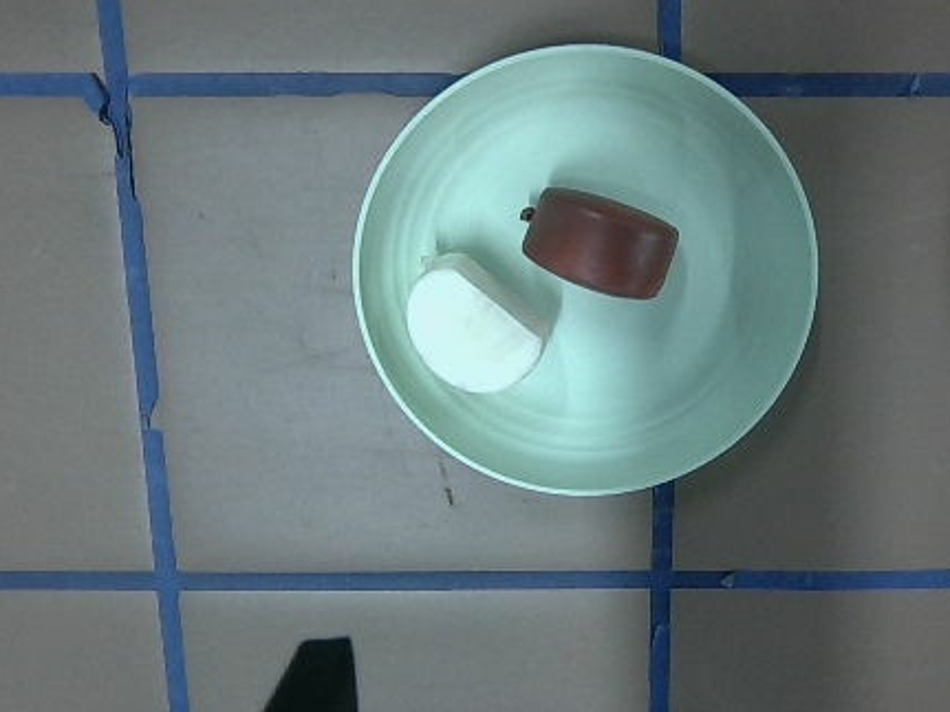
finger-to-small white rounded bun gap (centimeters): 28
